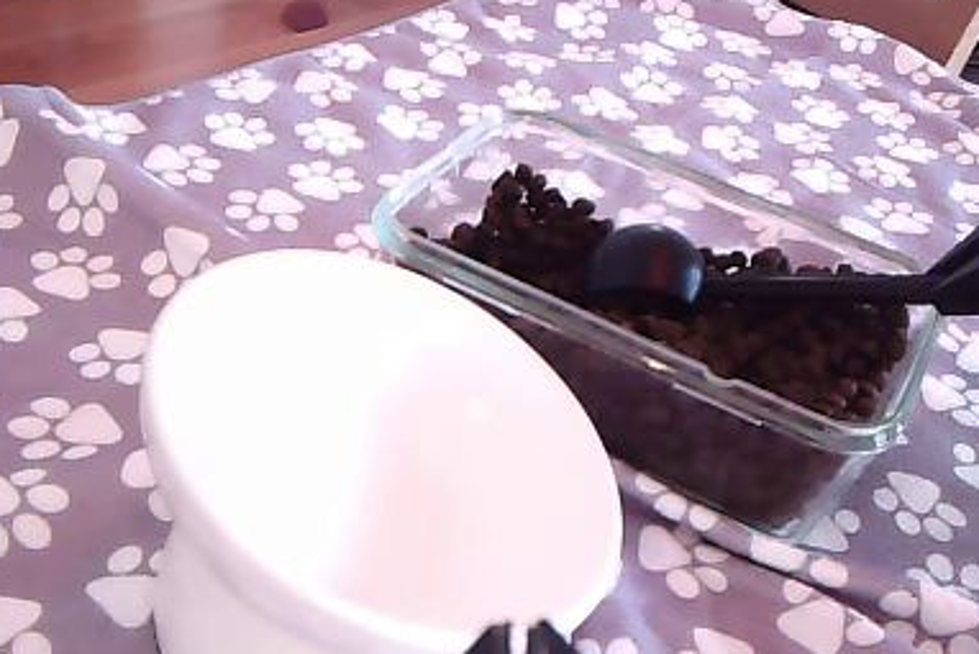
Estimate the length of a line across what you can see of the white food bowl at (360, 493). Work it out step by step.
Real size ≈ 13.0 cm
Edge pixels: (152, 602), (537, 357)
Size in the image = √((537 - 152)² + (602 - 357)²) = 456 px
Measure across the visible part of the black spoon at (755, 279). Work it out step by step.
Real size ≈ 10.6 cm
Edge pixels: (595, 255), (904, 302)
Size in the image = √((904 - 595)² + (302 - 255)²) = 313 px
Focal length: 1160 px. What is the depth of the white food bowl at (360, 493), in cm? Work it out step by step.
Depth = focal length · real size / size in the image = 1160 · 13.0 / 456 = 33.1 cm
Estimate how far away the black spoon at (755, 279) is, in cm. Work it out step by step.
Depth = focal length · real size / size in the image = 1160 · 10.6 / 313 = 39.3 cm
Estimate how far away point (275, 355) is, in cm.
31.2
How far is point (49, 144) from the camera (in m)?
0.466
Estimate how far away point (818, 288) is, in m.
0.403
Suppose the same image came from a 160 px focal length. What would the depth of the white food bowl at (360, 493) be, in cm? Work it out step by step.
Depth = focal length · real size / size in the image = 160 · 13.0 / 456 = 4.6 cm
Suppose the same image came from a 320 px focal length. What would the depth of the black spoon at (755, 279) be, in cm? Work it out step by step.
Depth = focal length · real size / size in the image = 320 · 10.6 / 313 = 10.8 cm
